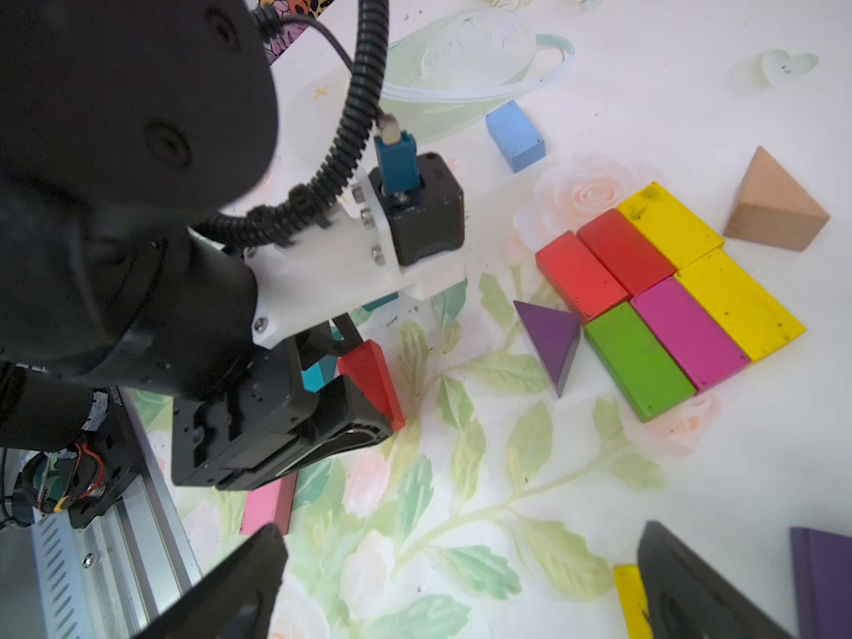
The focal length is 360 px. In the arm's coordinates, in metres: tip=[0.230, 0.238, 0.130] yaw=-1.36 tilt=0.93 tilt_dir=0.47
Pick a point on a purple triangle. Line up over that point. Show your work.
Purple triangle: at (552, 327)
Spot straight below the gripper: (531, 523)
Error right in the picture ≈ 0.023 m
Error up in the picture ≈ 0.095 m
Picture right, in the arm's axes = (cos(yaw), sin(yaw)) = (cos(-1.36), sin(-1.36)) = (0.209, -0.978)
Picture up, in the arm's axes = (-sin(yaw), cos(yaw)) = (0.978, 0.209)
Move = error right * picture right + error up * picture up = 0.023 * (0.209, -0.978) + 0.095 * (0.978, 0.209) = (0.098, -0.003) m
Target = tip + move = (0.230, 0.238) + (0.098, -0.003) = (0.328, 0.235) m
Distance to move = sqrt(0.098^2 + (-0.003)^2) = 0.098 m
Lined up before the move (within 0.02 m)? 0.098 >= 0.02, so no
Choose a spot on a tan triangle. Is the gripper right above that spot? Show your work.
Tan triangle: at (779, 218)
Spot straight below the gripper: (531, 523)
Error right in the picture ≈ 0.149 m
Error up in the picture ≈ 0.144 m
Picture right, in the arm's axes = (cos(yaw), sin(yaw)) = (cos(-1.36), sin(-1.36)) = (0.209, -0.978)
Picture up, in the arm's axes = (-sin(yaw), cos(yaw)) = (0.978, 0.209)
Move = error right * picture right + error up * picture up = 0.149 * (0.209, -0.978) + 0.144 * (0.978, 0.209) = (0.172, -0.116) m
Target = tip + move = (0.230, 0.238) + (0.172, -0.116) = (0.402, 0.122) m
Distance to move = sqrt(0.172^2 + (-0.116)^2) = 0.207 m
Lined up (within 0.02 m)? 0.207 >= 0.02, so no
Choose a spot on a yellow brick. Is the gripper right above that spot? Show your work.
Yellow brick: at (744, 309)
Spot straight below the gripper: (531, 523)
Error right in the picture ≈ 0.122 m
Error up in the picture ≈ 0.099 m
Picture right, in the arm's axes = (cos(yaw), sin(yaw)) = (cos(-1.36), sin(-1.36)) = (0.209, -0.978)
Picture up, in the arm's axes = (-sin(yaw), cos(yaw)) = (0.978, 0.209)
Move = error right * picture right + error up * picture up = 0.122 * (0.209, -0.978) + 0.099 * (0.978, 0.209) = (0.122, -0.099) m
Target = tip + move = (0.230, 0.238) + (0.122, -0.099) = (0.352, 0.139) m
Distance to move = sqrt(0.122^2 + (-0.099)^2) = 0.157 m
Lined up (within 0.02 m)? 0.157 >= 0.02, so no
